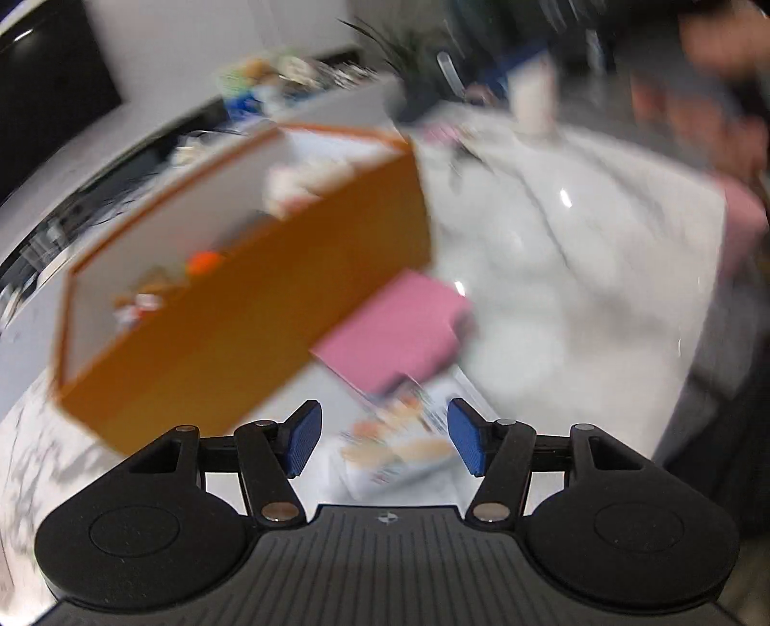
### If the camera pans left, will the box near (250, 308) drift toward the middle of the frame?
A) no B) yes
B

### To push the box near (250, 308) aside, should the gripper travel along the right or left part of the frame?
A) right B) left
B

